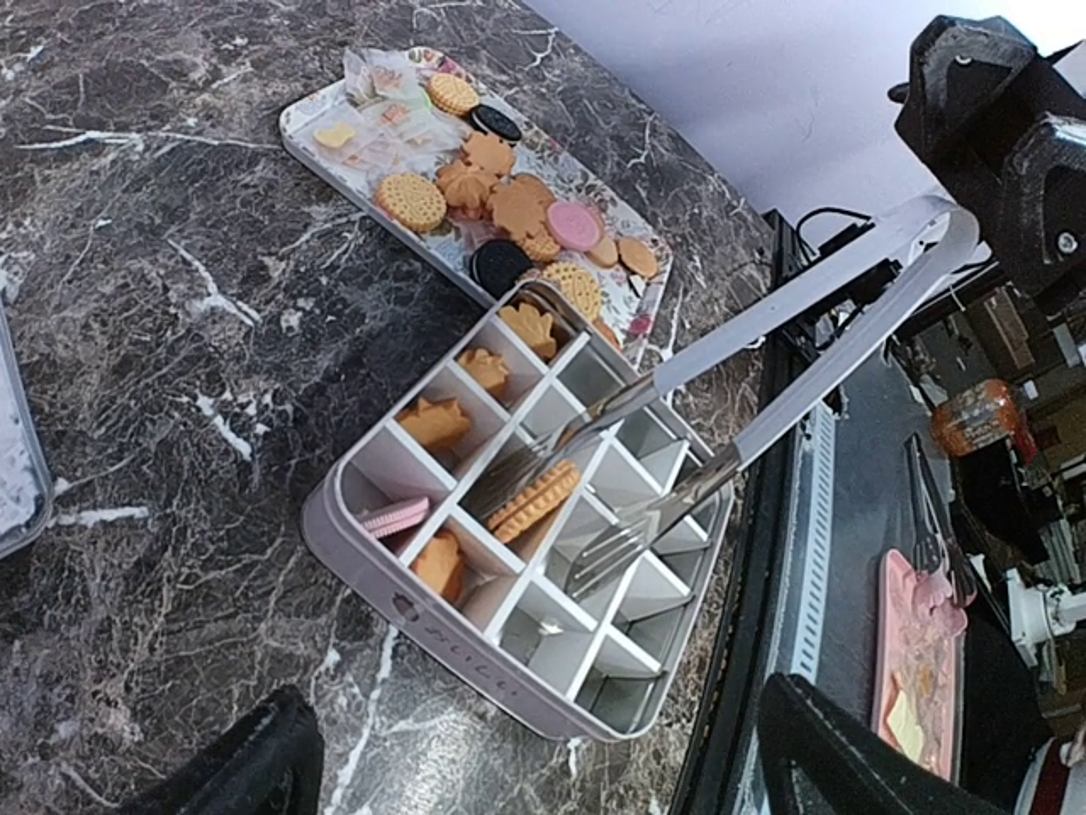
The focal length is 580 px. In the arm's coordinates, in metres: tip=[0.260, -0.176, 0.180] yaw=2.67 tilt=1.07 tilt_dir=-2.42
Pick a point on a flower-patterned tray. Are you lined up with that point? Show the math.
Flower-patterned tray: pixel (632, 301)
Where the gripper would land if lowered vertically: (318, 711)
Error right in the picture ≈ 0.198 m
Error up in the picture ≈ 0.307 m
Picture right, in the arm's axes = (cos(yaw), sin(yaw)) = (cos(2.67), sin(2.67)) = (-0.891, 0.454)
Picture up, in the arm's axes = (-sin(yaw), cos(yaw)) = (-0.454, -0.891)
Move = error right × picture right + error up × picture up = 0.198 × (-0.891, 0.454) + 0.307 × (-0.454, -0.891) = (-0.316, -0.184) m
New position = tip + move = (0.260, -0.176) + (-0.316, -0.184) = (-0.056, -0.360) m
Length of the move = √((-0.316)² + (-0.184)²) = 0.366 m
Lined up (within 0.02 m)? 0.366 ≥ 0.02, so no
